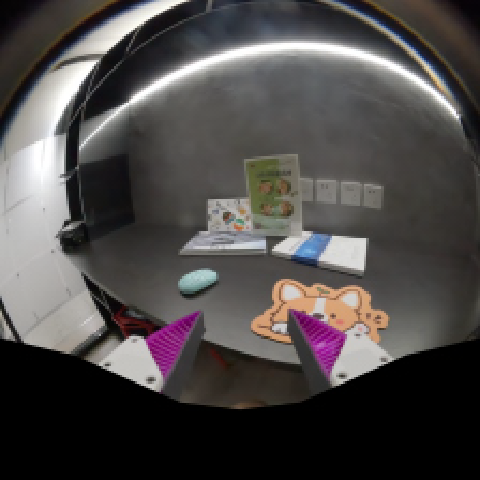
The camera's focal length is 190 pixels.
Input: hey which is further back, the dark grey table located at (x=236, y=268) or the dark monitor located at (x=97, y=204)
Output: dark monitor
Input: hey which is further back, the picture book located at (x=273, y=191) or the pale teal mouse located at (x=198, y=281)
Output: picture book
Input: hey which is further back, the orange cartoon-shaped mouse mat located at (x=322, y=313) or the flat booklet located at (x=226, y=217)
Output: flat booklet
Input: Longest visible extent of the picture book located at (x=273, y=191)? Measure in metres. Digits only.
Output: 0.303
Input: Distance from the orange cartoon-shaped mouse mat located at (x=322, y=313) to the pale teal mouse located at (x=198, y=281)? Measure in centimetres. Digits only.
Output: 28.9
